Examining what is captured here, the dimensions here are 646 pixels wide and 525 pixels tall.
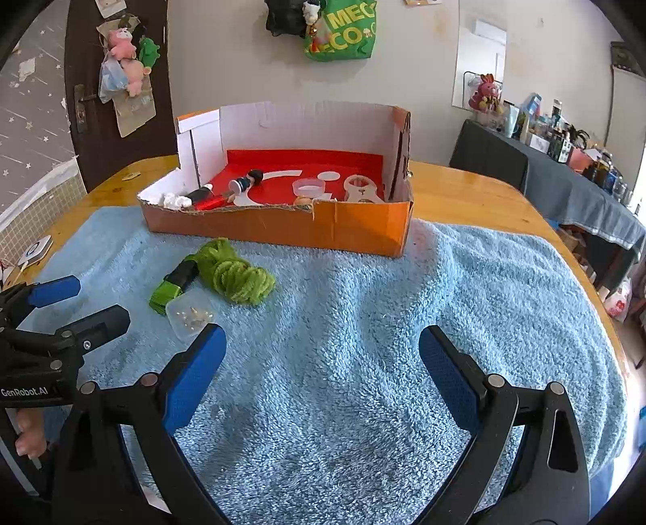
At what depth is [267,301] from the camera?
0.18 meters

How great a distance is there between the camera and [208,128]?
1.040ft

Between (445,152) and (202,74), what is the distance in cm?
153.4

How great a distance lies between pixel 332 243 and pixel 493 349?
0.16 metres

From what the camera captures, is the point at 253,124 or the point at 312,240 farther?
the point at 253,124

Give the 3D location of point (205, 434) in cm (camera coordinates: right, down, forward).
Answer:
(-6.4, 9.7, 10.2)

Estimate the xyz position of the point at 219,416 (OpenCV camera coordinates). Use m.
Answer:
(-0.057, 0.089, 0.112)

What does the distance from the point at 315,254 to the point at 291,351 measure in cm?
9.4

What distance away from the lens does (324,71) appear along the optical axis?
3.414ft

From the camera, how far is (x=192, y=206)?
0.801ft

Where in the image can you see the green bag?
[343,32]

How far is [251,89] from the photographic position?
1158mm

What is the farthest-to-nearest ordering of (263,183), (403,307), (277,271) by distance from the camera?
(263,183) > (277,271) > (403,307)

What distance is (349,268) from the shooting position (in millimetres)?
200

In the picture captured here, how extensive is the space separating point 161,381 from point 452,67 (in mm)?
1497

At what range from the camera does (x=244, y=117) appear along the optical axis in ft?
1.12

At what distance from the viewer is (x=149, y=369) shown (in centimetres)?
12.7

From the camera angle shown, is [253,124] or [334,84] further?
[334,84]
